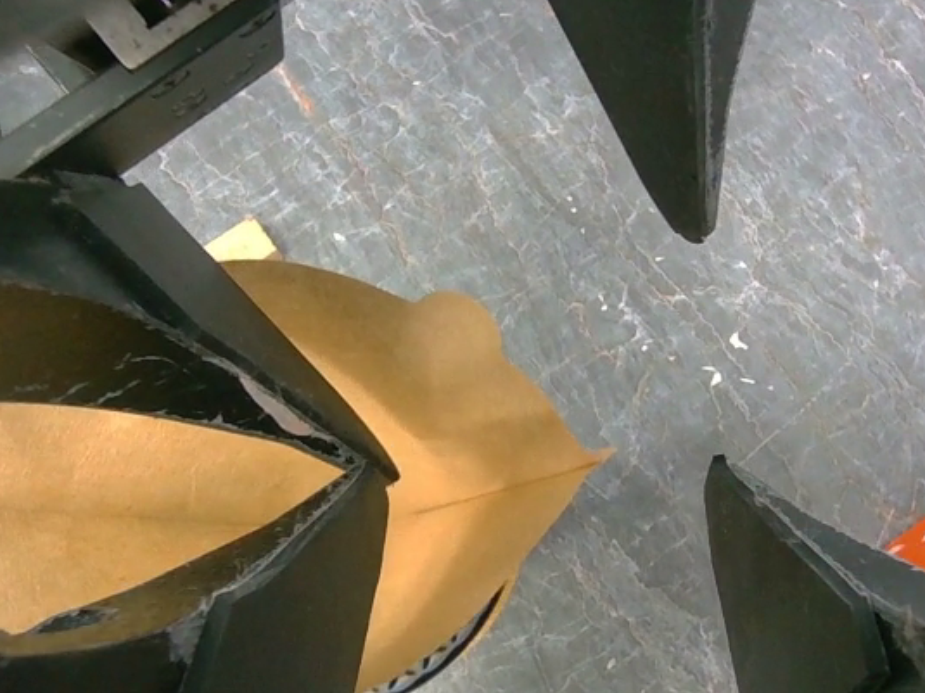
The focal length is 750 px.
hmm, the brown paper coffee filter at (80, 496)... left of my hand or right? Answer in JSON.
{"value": "left"}
